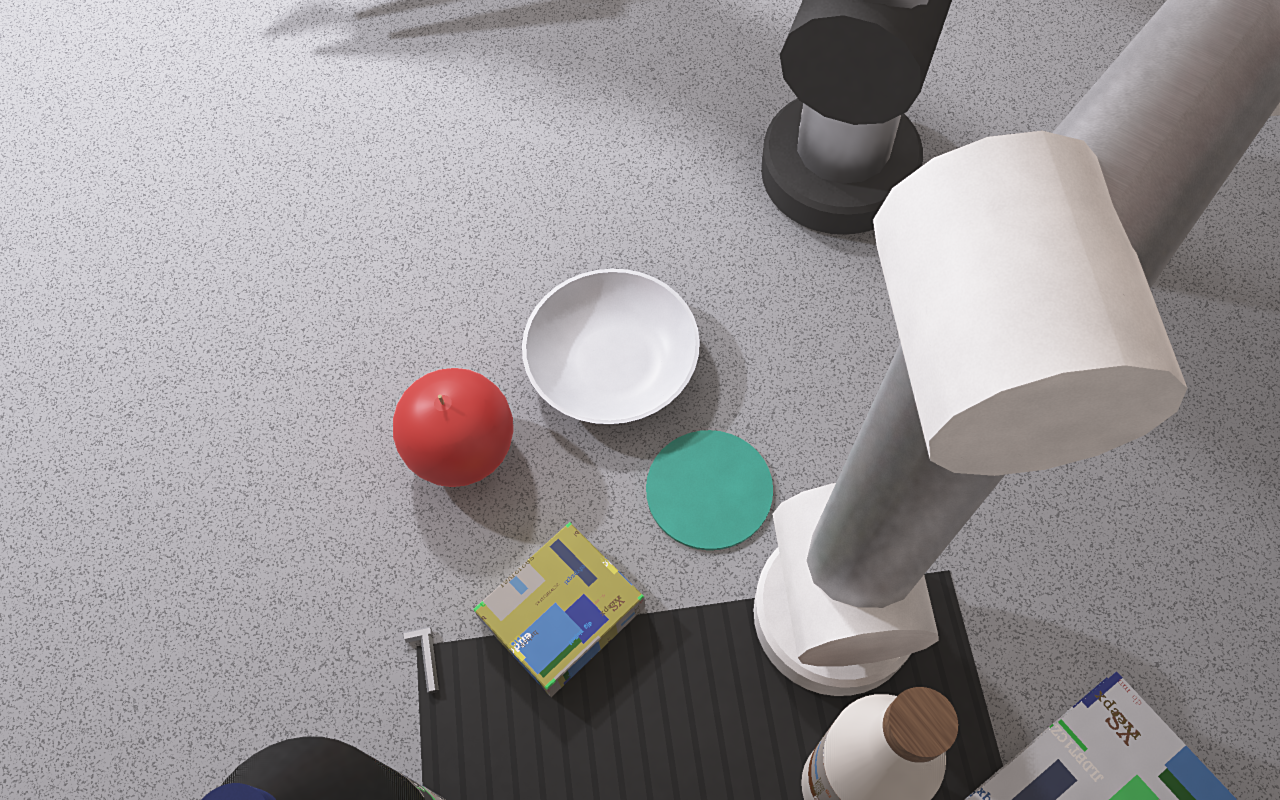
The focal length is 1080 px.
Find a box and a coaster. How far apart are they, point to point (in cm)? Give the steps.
Box: at (560, 608), depth ≈ 71.1 cm
Coaster: at (709, 490), depth ≈ 76.9 cm
Offset in the image plane ≈ 12.5 cm
Depth offset = 76.9 - 71.1 = 5.8 cm
Total distance = sqrt(offset in the image plane^2 + depth offset^2) = sqrt(12.5^2 + 5.8^2) = 13.8 cm
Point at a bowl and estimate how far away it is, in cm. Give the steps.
Location: (610, 346)
Edge pixels: (522, 346), (698, 346)
Span in the image = 698 - 522 = 176 px
Physical span ≈ 13.1 cm
Distance from the camera = focal length * physical span / span in the image = 1080 * 13.1 / 176 = 80.4 cm
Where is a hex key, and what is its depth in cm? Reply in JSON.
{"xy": [427, 655], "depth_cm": 72.0}
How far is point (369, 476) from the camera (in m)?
0.79
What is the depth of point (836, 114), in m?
0.76
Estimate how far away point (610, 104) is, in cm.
93.4
